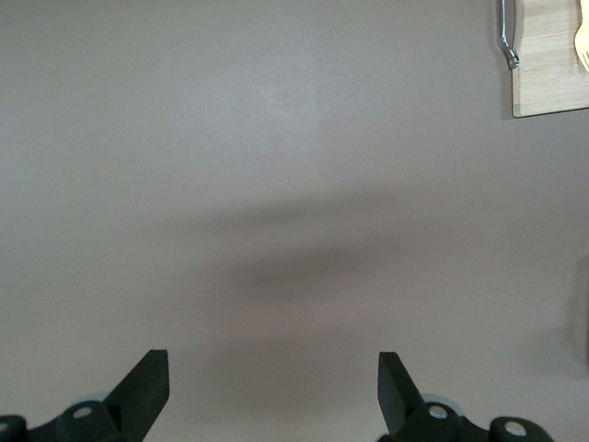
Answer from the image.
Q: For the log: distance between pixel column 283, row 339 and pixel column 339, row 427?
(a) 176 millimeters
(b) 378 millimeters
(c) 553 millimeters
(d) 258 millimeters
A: a
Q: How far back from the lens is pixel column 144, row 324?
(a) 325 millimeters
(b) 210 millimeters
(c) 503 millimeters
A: c
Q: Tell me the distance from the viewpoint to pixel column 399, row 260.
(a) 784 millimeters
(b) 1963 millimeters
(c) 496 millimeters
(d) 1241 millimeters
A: c
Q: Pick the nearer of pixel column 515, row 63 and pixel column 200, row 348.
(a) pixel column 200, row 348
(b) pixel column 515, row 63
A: b
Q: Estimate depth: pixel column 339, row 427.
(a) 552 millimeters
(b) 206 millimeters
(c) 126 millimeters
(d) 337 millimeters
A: a
